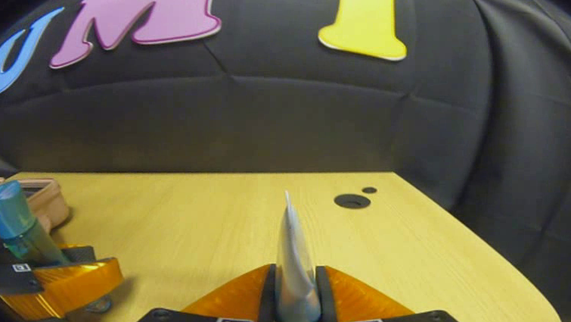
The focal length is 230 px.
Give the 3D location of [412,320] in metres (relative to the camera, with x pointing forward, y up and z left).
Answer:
(0.054, -0.066, -0.048)

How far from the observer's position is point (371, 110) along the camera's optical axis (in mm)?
406

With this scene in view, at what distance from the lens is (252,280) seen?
10.9cm

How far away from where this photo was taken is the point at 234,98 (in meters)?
0.37

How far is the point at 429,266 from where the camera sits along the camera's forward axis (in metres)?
0.20

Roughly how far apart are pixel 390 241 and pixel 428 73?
38.6 cm

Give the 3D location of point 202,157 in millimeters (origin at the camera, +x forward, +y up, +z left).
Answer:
(430, 11, 163)

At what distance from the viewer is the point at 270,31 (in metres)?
0.32

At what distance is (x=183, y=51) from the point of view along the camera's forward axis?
313mm

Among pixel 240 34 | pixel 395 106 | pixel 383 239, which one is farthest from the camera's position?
pixel 395 106

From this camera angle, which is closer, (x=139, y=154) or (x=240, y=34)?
(x=240, y=34)

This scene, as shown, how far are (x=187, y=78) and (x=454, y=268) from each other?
1.645 ft

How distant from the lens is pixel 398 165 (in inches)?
18.85

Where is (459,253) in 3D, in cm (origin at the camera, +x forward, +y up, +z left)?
(20.6, -12.6, -22.9)

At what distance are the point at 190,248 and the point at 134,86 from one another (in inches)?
13.44

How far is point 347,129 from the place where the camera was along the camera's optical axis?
424 mm

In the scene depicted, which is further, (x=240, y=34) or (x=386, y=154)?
(x=386, y=154)

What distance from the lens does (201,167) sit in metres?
0.44

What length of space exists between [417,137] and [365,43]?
0.26 m

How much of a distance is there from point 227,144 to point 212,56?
0.625 feet

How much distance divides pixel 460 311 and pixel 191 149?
0.50 m

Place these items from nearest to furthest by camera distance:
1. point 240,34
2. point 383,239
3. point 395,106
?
1. point 383,239
2. point 240,34
3. point 395,106
